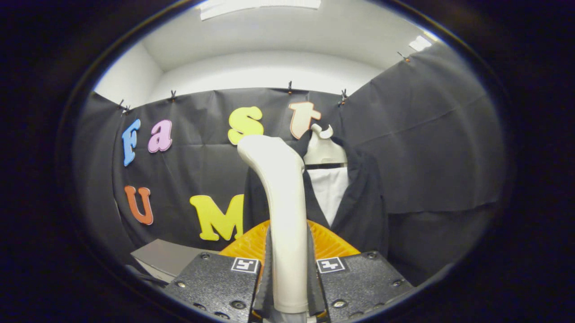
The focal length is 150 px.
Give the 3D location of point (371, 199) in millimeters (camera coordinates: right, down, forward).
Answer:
(227, 118, 353)

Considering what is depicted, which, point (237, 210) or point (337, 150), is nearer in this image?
point (337, 150)

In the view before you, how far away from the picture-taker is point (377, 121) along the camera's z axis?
57.3 centimetres

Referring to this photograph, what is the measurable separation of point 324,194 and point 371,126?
0.505 meters

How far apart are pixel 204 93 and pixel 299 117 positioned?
0.620 m

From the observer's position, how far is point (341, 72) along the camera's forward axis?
2.987 feet

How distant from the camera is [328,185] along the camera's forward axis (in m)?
0.365

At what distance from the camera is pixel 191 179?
1.986ft

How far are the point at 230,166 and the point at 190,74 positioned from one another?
0.956m

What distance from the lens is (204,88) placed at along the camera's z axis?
0.696m

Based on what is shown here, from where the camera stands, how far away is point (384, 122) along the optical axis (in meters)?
0.533

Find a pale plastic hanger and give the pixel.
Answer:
(323, 150)

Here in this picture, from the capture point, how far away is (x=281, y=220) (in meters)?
0.104

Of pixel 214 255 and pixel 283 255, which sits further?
pixel 283 255

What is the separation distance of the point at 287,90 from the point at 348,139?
52.3cm

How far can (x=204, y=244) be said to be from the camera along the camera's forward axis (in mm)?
560

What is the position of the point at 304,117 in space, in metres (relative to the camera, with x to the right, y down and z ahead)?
(0.073, -0.299, 0.793)

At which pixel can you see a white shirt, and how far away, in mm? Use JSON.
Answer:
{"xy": [331, 190], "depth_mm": 363}

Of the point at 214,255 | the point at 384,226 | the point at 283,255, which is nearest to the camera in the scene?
the point at 214,255
